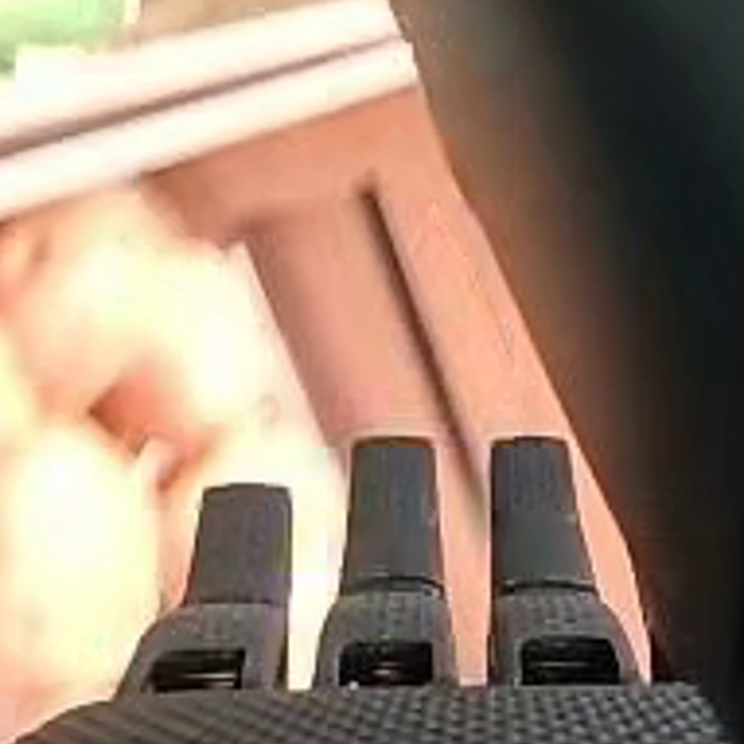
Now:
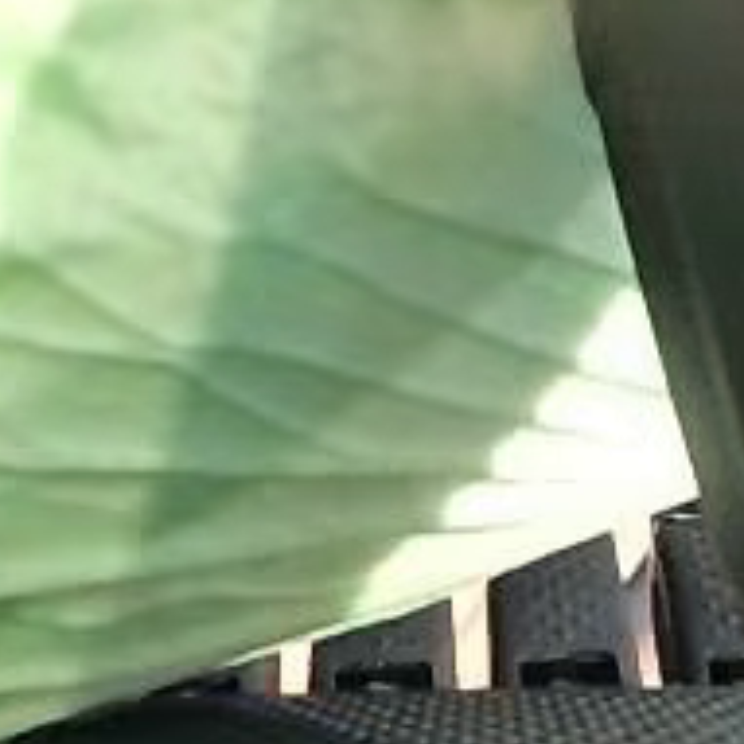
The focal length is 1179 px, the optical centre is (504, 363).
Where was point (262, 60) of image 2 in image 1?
out of view
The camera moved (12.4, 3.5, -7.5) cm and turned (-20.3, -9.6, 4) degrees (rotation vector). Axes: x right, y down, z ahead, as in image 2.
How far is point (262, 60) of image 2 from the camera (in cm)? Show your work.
Match in image 1: out of view, so can't triangulate
Estimated depth: about 9.8 cm
